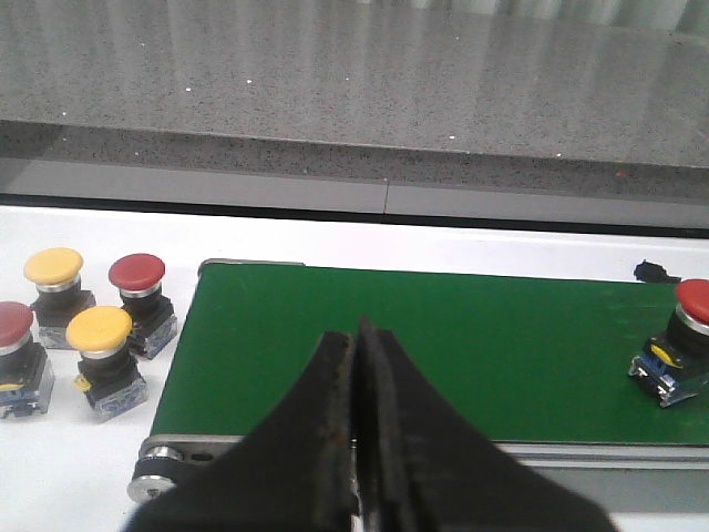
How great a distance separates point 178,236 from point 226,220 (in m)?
0.06

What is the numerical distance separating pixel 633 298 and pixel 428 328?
16.9cm

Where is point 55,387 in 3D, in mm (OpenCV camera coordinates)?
(-215, 105, 394)

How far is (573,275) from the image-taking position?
559mm

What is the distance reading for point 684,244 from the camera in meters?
0.62

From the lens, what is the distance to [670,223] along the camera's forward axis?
2.039 feet

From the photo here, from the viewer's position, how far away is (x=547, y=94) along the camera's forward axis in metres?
0.70

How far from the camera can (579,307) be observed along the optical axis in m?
0.41

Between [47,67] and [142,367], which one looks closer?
[142,367]

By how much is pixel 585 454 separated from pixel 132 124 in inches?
18.81

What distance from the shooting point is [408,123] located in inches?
23.48

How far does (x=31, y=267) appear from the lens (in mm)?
386

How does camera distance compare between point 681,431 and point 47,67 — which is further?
point 47,67

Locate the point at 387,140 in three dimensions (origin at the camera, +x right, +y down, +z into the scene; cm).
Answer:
(3.3, -10.4, 55.9)

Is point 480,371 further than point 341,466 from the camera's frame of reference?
Yes

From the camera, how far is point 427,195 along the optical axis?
590 mm

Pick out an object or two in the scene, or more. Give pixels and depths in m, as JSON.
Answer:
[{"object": "white table", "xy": [67, 237], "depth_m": 0.536}]

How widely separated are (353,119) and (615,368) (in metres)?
0.36
